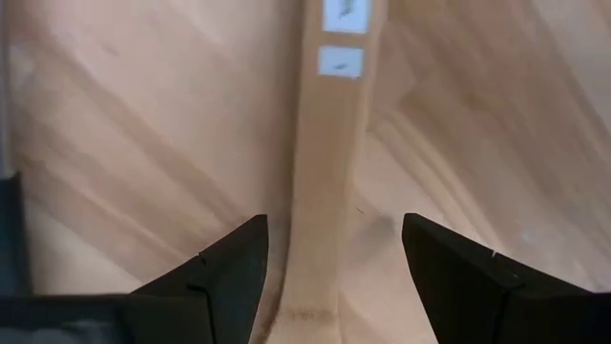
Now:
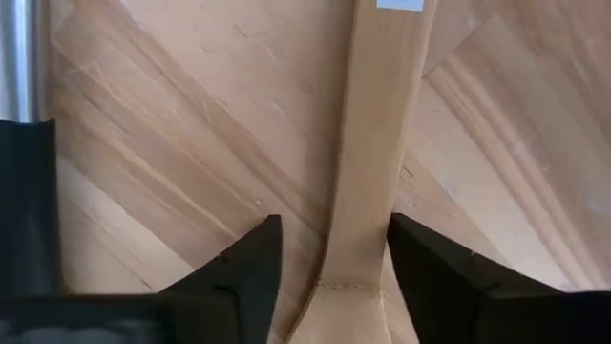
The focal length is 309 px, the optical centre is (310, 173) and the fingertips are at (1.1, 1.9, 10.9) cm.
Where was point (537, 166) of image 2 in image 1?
[474, 203]
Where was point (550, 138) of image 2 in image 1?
[486, 180]
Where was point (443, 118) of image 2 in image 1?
[390, 164]
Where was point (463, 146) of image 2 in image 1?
[410, 187]
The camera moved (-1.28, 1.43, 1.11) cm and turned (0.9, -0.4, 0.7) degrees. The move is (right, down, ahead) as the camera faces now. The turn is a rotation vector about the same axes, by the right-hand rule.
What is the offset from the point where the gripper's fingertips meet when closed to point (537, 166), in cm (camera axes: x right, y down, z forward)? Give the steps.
Match in image 1: (474, 203)
Lens distortion: small
Corrected for the turn = (474, 203) rotated by (-0.9, 0.4, -0.7) degrees = (477, 206)
Shift in x = 477 - 537 = -60 px
Pixels from centre = 477 - 310 = 167 px
Depth = (focal length × move right - pixels from centre × move ahead) / shift = (309 × (-1.28) - 167 × 1.11) / (-60) = (-395.52 - 185.37) / (-60) = -580.89 / (-60) = 9.7 cm
Right of the camera = (x - centre x) × depth / focal length = (537 - 310) × 9.7 / 309 = 7.1 cm
Down from the camera = (y - centre y) × depth / focal length = (166 - 173) × 9.7 / 309 = -0.2 cm
From the fingertips = (right, down, depth) - fingertips = (7.1, -0.2, 9.7) - (1.1, 1.9, 10.9) = (6.0, -2.1, -1.2) cm
Would closing now pinch that exact spot? no
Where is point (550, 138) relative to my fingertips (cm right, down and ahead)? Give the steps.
Match in image 1: (486, 180)
Lens distortion: small
Corrected for the turn = (486, 180) rotated by (-0.9, 0.4, -0.7) degrees = (489, 183)
Shift in x = 489 - 550 = -61 px
Pixels from centre = 489 - 310 = 179 px
Depth = (focal length × move right - pixels from centre × move ahead) / shift = (309 × (-1.28) - 179 × 1.11) / (-61) = (-395.52 - 198.69) / (-61) = -594.21 / (-61) = 9.7 cm
Right of the camera = (x - centre x) × depth / focal length = (550 - 310) × 9.7 / 309 = 7.5 cm
Down from the camera = (y - centre y) × depth / focal length = (138 - 173) × 9.7 / 309 = -1.1 cm
From the fingertips = (right, down, depth) - fingertips = (7.5, -1.1, 9.7) - (1.1, 1.9, 10.9) = (6.4, -3.0, -1.2) cm
Would closing now pinch that exact spot? no
